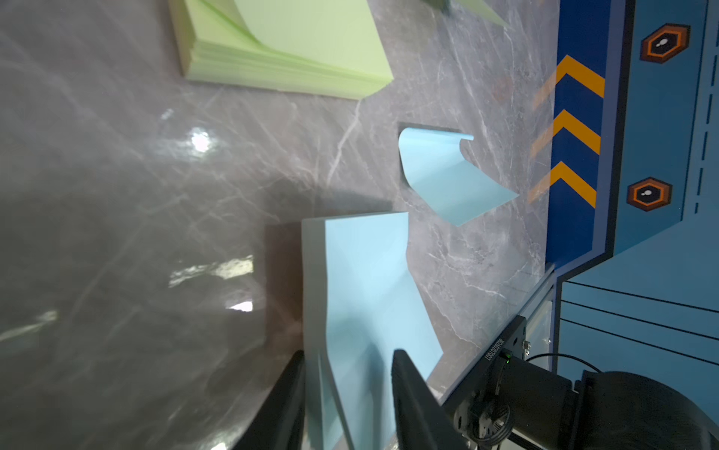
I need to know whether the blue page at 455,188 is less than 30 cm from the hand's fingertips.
Yes.
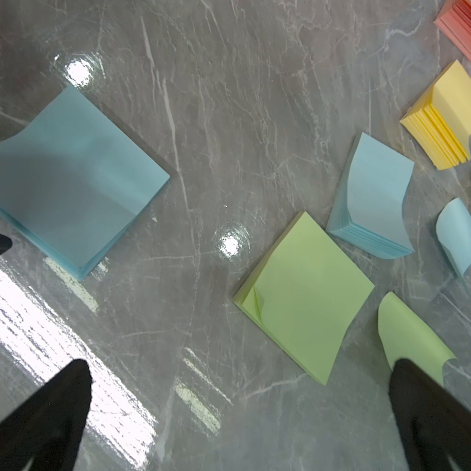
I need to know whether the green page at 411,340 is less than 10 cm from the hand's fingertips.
No.
